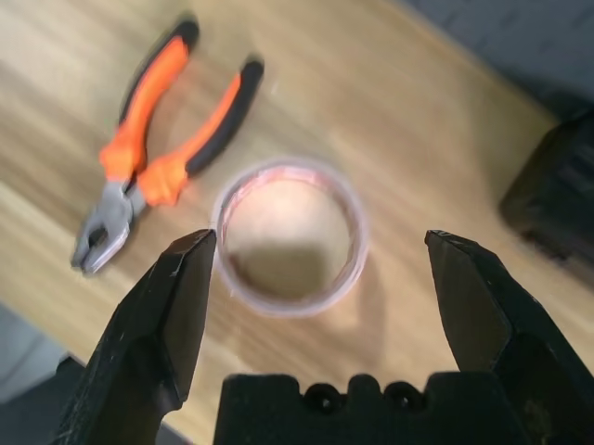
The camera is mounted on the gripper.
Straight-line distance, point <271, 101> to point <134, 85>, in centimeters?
around 7.9 cm
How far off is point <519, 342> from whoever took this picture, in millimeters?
around 76 mm
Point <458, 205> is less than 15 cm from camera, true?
no
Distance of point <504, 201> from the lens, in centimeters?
around 22.0 cm
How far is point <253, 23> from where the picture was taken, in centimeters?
around 22.8 cm
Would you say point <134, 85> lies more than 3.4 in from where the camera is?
yes
